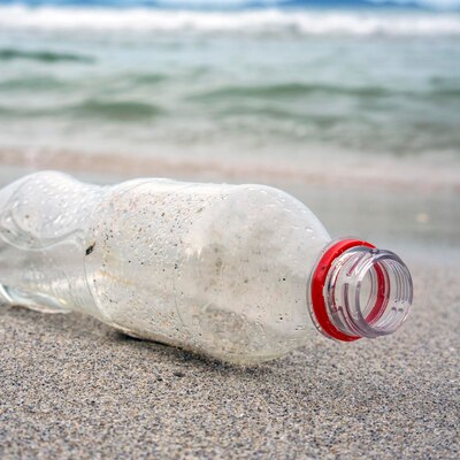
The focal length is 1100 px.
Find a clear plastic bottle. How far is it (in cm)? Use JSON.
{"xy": [189, 265], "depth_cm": 36.1}
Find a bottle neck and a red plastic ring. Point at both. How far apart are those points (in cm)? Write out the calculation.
Bottle neck: pixel (359, 291), depth ≈ 31.9 cm
Red plastic ring: pixel (321, 285), depth ≈ 32.6 cm
Gap in the image plane ≈ 1.0 cm
Depth gap = 32.6 - 31.9 = 0.7 cm
Straight-line distance = √(gap in the image plane² + depth gap²) = √(1.0² + 0.7²) = 1.2 cm
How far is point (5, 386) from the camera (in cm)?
35.2
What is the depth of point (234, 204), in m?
0.362
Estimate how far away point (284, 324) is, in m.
0.352
